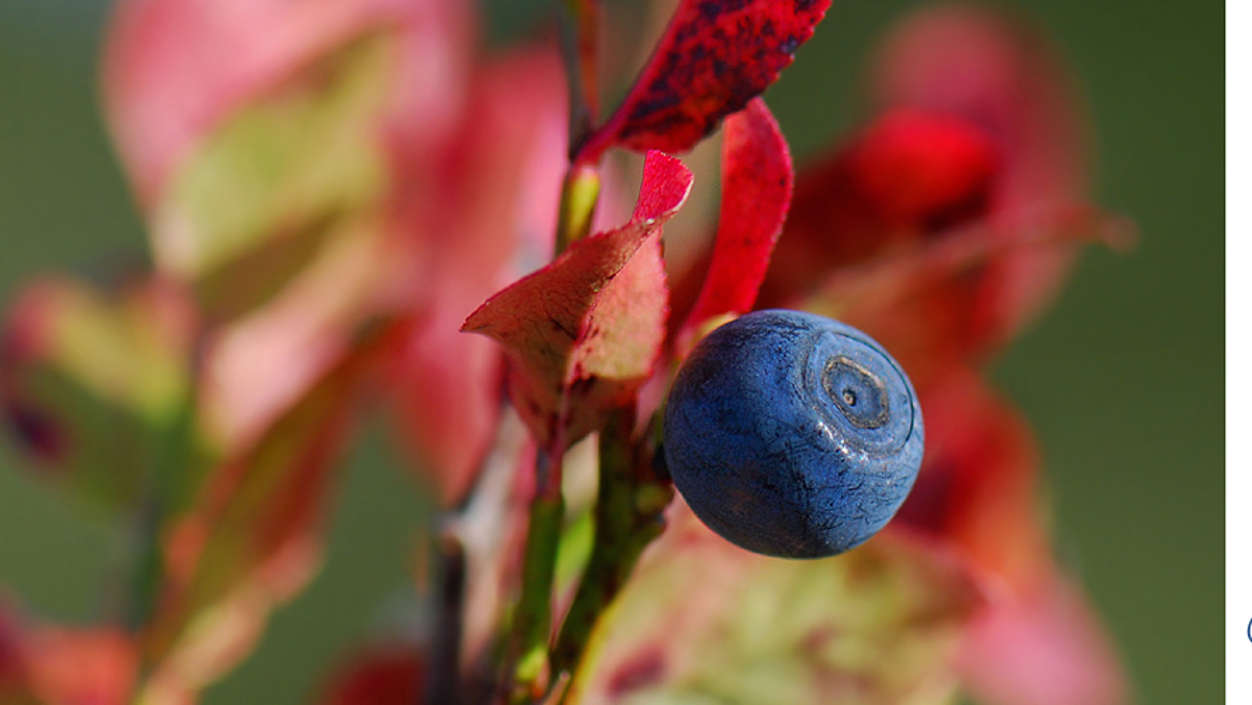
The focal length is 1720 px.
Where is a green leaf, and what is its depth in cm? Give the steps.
Position in the image: (277, 180)
Edges: (190, 279), (390, 42)
Size in pixels = √((390 − 190)² + (279 − 42)²) = 310 px
Real size ≈ 1.3 cm
Distance from the camera = focal length × real size / size in pixels = 1720 × 1.3 / 310 = 7.2 cm
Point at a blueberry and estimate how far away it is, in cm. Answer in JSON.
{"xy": [791, 435], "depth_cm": 4.7}
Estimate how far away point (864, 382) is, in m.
0.05
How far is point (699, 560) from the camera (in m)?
0.06
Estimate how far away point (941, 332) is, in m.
0.07
